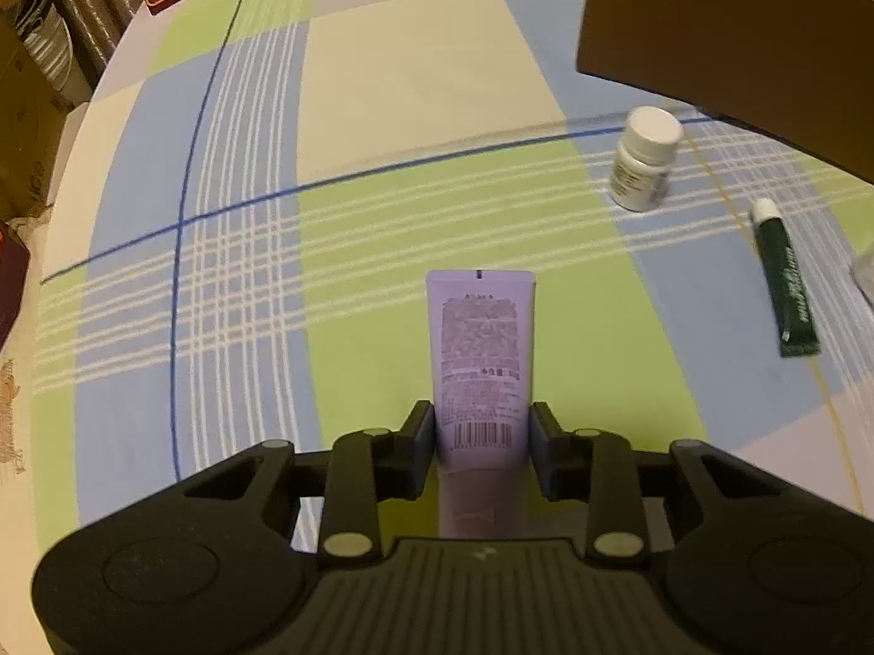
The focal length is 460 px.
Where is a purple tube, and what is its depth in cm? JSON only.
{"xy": [481, 322], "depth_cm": 12.6}
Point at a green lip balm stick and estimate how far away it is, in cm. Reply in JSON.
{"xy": [798, 339], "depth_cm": 17.4}
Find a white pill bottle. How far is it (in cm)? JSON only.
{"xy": [650, 140], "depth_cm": 17.5}
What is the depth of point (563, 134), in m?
0.230
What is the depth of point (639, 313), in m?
0.189
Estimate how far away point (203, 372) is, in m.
0.176
